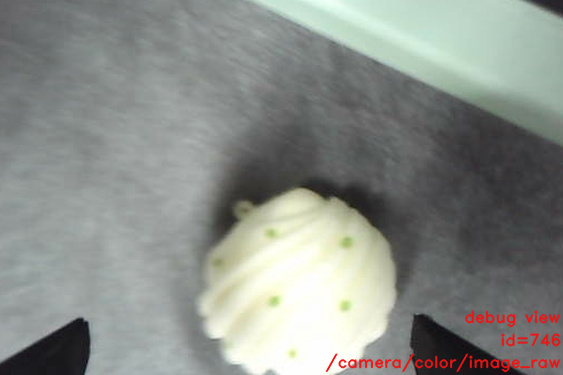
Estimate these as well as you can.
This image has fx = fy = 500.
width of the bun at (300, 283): 56 millimeters
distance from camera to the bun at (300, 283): 135 millimeters
